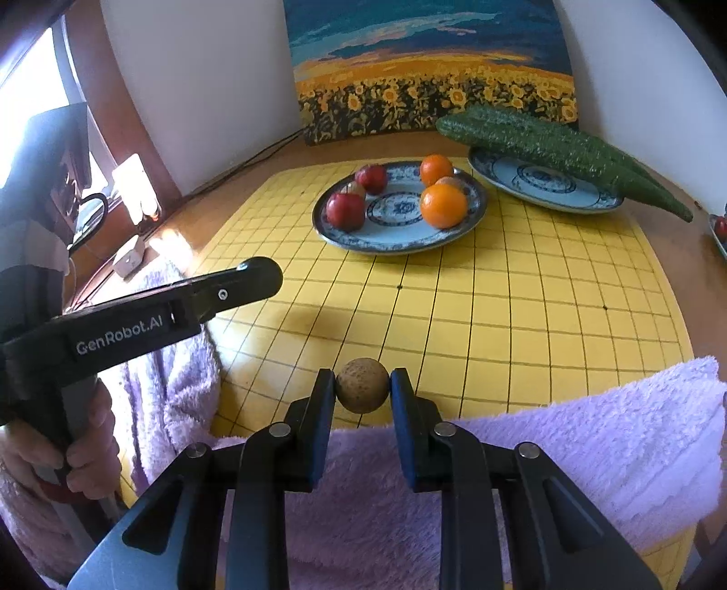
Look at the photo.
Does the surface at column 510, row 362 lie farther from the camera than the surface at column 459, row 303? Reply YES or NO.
NO
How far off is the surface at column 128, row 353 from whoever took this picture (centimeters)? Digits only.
6.2
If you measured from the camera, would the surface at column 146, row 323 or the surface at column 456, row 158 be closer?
surface at column 146, row 323
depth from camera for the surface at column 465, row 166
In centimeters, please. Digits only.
27.0
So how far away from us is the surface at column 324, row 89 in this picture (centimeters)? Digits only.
37.5
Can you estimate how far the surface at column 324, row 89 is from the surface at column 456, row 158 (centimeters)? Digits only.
28.1
